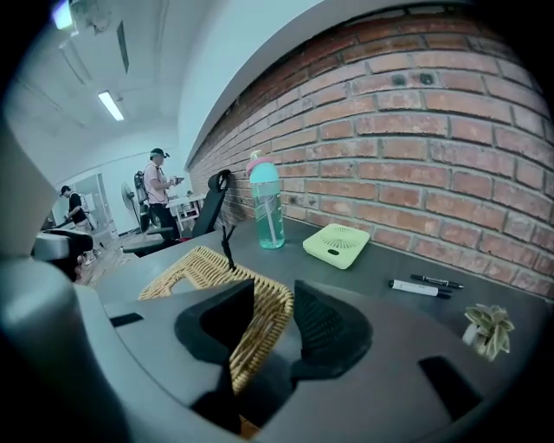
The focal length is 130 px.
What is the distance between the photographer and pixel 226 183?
90.9 centimetres

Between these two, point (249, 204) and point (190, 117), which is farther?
point (190, 117)

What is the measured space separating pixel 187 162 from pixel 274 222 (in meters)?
2.99

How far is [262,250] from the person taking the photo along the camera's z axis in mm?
384

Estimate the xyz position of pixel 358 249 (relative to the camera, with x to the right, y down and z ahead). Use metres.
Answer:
(0.196, 0.076, 0.281)

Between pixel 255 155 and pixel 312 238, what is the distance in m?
0.27

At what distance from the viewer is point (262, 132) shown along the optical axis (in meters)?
0.57

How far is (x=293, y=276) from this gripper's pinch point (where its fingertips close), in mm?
191

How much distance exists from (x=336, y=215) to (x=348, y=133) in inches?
10.14

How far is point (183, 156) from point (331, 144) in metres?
3.25

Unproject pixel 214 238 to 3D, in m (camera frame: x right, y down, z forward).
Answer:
(-0.249, 0.079, 0.482)

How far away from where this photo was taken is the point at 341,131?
320 millimetres

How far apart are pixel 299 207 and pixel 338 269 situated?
1.042 ft

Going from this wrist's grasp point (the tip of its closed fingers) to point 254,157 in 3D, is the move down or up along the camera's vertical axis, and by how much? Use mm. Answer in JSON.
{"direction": "up", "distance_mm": 208}

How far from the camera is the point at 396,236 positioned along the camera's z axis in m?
0.29

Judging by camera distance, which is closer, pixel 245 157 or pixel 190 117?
pixel 245 157

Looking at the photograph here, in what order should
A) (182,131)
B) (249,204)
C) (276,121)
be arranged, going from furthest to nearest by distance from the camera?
(182,131), (249,204), (276,121)

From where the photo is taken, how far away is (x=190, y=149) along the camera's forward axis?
1555mm

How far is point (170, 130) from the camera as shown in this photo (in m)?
2.67

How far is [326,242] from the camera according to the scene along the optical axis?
0.33 meters

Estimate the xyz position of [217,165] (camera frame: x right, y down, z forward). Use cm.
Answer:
(-58.7, -51.7, 116.9)

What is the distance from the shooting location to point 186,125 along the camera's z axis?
4.858 feet

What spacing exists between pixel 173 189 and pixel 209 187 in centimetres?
321.2

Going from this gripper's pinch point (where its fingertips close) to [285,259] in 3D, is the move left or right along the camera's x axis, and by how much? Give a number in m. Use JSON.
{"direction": "right", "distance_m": 0.028}

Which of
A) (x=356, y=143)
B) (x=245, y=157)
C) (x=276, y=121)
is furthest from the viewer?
(x=245, y=157)

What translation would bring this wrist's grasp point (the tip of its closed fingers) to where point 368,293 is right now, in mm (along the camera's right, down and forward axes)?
(180, 91, 93)

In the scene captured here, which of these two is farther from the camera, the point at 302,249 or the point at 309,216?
the point at 309,216
